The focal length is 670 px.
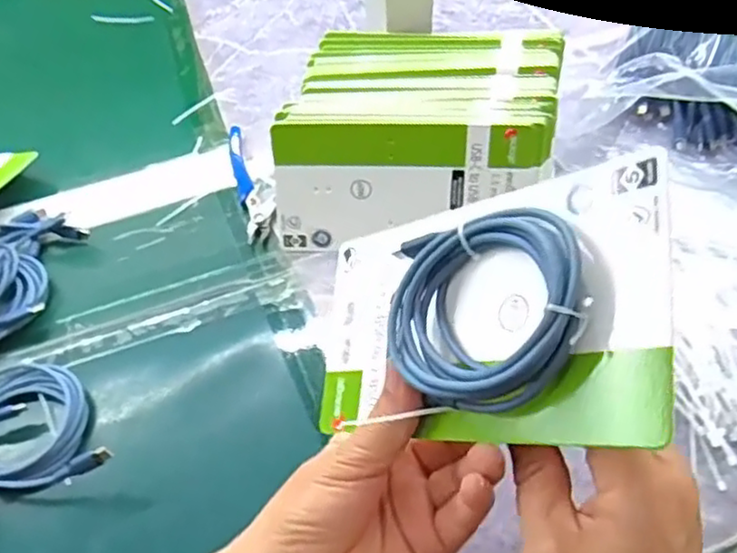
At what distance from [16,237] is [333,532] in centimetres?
38.7

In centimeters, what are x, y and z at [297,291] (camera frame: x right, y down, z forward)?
(-5.2, 1.1, 49.4)

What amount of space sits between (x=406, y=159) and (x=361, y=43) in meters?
0.10

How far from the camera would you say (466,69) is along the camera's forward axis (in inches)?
19.33

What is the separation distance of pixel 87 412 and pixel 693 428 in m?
0.38

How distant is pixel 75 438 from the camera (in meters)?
0.43

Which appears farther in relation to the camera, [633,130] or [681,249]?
[633,130]

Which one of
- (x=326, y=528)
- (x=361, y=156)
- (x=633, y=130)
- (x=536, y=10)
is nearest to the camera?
(x=326, y=528)

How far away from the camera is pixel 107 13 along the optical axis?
756mm

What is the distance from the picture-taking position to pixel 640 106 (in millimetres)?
570

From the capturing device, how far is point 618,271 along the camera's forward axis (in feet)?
0.76

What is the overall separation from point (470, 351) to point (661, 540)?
0.09m

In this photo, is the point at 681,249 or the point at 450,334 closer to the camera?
the point at 450,334

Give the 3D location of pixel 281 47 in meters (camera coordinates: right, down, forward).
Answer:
(-0.092, -0.241, 0.708)

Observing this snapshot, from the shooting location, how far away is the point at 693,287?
0.47 metres

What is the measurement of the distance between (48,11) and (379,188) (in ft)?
1.75

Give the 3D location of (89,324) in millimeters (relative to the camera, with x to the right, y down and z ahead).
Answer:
(-203, 35, 488)

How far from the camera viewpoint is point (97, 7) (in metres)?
0.77

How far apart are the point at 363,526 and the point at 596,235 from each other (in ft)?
0.50

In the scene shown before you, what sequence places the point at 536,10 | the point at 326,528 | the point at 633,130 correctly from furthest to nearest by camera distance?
1. the point at 536,10
2. the point at 633,130
3. the point at 326,528

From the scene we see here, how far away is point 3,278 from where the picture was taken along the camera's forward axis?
48.5 centimetres

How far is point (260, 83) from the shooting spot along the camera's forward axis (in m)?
0.67

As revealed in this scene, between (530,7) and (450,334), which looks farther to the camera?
(530,7)
